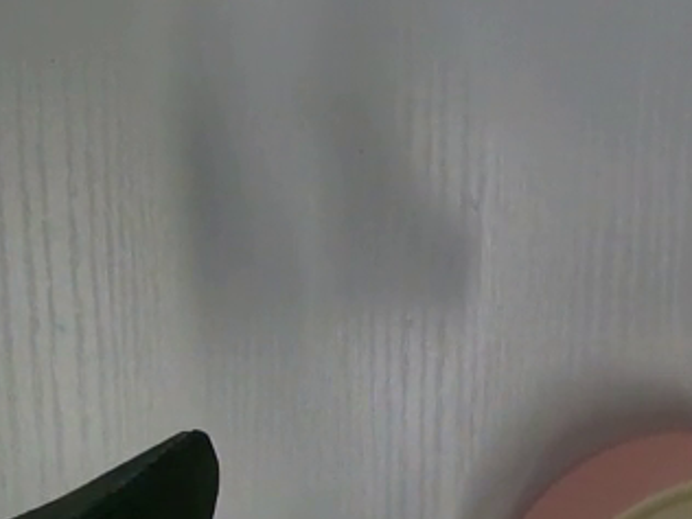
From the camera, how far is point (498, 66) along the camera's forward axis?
0.737ft

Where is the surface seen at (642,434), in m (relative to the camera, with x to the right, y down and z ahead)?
(0.091, 0.054, 0.251)

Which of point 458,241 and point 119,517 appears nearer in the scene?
point 119,517

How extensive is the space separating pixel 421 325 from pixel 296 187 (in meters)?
0.050

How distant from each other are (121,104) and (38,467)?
0.316 feet

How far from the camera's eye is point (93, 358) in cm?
22.8

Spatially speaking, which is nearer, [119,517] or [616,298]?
[119,517]

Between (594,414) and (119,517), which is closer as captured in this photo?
(119,517)

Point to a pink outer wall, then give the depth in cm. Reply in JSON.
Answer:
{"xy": [572, 515], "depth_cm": 22.5}

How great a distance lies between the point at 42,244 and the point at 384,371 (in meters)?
0.092

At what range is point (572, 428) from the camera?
0.811ft

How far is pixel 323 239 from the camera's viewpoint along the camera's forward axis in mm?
229

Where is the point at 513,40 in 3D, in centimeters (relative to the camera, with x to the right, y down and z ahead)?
(4.4, -5.7, 22.4)

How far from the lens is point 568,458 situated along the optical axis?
24.9cm

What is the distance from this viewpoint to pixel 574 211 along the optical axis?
234 millimetres

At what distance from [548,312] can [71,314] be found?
12.7cm

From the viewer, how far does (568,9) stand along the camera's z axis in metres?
0.224

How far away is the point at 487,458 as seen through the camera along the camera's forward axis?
9.70 inches
